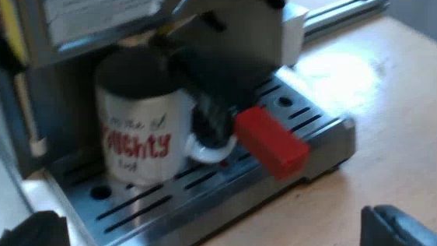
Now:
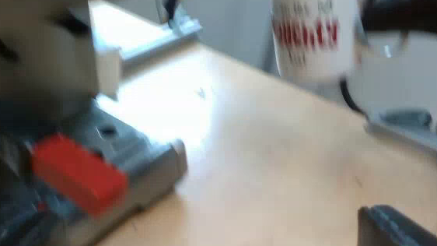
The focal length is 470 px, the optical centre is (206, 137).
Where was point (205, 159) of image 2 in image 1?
[376, 140]
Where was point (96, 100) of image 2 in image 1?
[278, 70]
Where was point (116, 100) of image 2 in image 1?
[295, 69]
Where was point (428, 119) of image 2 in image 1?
out of view
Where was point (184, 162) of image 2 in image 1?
[353, 141]
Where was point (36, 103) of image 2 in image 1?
[226, 71]
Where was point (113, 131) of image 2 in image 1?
[289, 103]
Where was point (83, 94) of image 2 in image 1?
[269, 64]
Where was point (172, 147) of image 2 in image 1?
[345, 124]
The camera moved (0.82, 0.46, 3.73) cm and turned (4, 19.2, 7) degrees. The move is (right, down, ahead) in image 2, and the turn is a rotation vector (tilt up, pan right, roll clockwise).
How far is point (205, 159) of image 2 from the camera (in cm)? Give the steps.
Same point in image 1: (376, 140)
Lens distortion: small
With the camera's turn undone = (376, 140) rotated by (-4, -19.2, -7) degrees = (213, 162)
Parallax in x = 213 - 205 = 8 px, too small to triangulate
Estimated depth ≈ 55.3 cm
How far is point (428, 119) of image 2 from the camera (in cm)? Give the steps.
Same point in image 1: out of view, so can't triangulate
Estimated depth ≈ 66.4 cm
